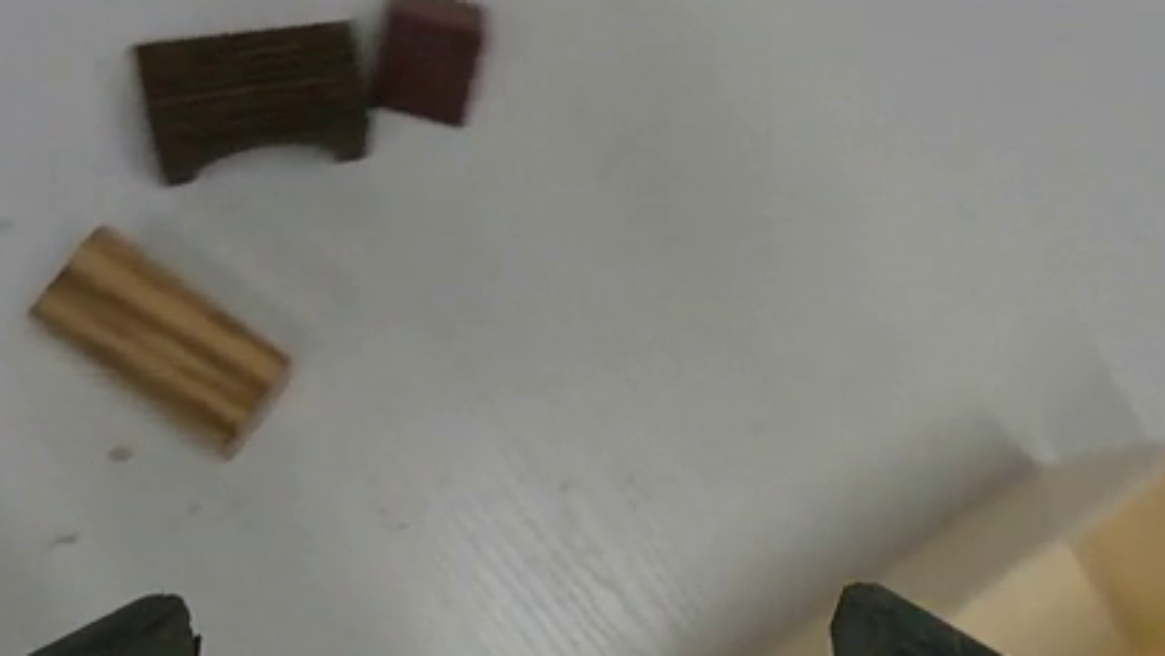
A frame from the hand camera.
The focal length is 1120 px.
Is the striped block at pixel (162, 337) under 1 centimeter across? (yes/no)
No.
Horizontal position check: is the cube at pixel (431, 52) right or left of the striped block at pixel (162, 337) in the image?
right
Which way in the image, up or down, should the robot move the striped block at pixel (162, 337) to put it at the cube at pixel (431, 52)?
up
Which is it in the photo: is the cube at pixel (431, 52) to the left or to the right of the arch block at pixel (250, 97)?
right
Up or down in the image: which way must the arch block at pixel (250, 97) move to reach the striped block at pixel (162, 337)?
down
